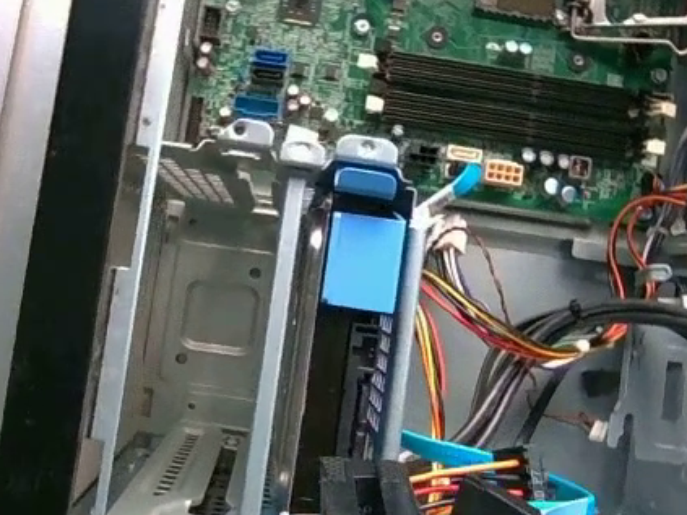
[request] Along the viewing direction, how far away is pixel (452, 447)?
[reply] 228 millimeters
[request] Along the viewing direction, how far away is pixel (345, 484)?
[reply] 146 millimeters
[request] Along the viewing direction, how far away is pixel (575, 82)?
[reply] 332 millimeters
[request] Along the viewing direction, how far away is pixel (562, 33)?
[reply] 338 millimeters
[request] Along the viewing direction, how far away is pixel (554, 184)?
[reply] 327 millimeters
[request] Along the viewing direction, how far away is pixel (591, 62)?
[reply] 340 millimeters
